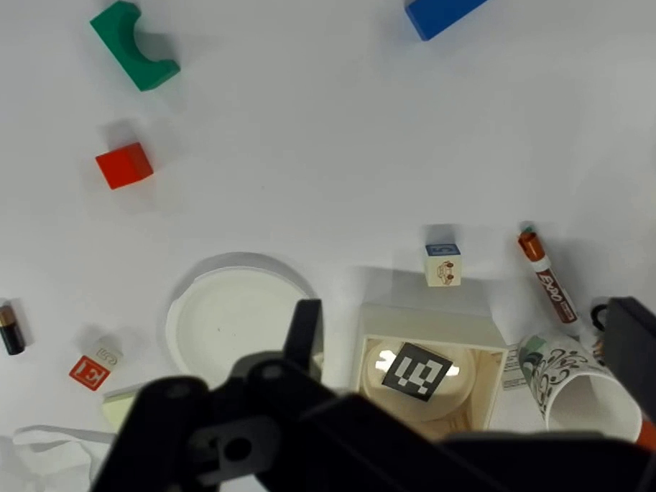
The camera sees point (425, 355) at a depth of 530 mm.
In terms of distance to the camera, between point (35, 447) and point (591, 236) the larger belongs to point (35, 447).
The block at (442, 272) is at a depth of 472 mm.
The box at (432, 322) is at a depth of 492 mm.
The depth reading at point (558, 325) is 514 mm.
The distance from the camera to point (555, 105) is 445 mm.
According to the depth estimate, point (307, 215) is 491 mm from the camera.
